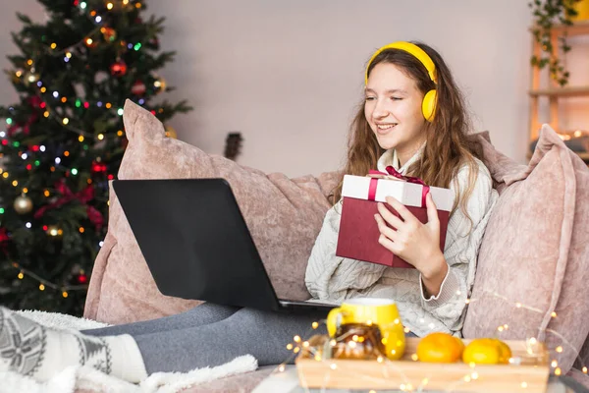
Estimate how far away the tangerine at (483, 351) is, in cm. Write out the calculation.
Edges: (462, 353), (511, 353)
Physical span ≈ 6.5 cm
Span in pixels = 511 - 462 = 49 px
Focal length ≈ 730 px
Depth = focal length · physical span / span in pixels = 730 · 6.5 / 49 = 96.8 cm
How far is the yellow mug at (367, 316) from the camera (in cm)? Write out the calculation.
Edges: (327, 315), (405, 345)
Physical span ≈ 12.2 cm
Span in pixels = √((405 - 327)² + (345 - 315)²) = 84 px
Depth = focal length · physical span / span in pixels = 730 · 12.2 / 84 = 106.0 cm
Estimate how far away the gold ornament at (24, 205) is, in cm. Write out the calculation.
Edges: (23, 193), (23, 214)
Physical span ≈ 9.5 cm
Span in pixels = 214 - 193 = 21 px
Depth = focal length · physical span / span in pixels = 730 · 9.5 / 21 = 330.2 cm
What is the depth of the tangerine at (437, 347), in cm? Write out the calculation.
Edges: (416, 346), (464, 348)
Physical span ≈ 6.5 cm
Span in pixels = √((464 - 416)² + (348 - 346)²) = 48 px
Depth = focal length · physical span / span in pixels = 730 · 6.5 / 48 = 98.9 cm
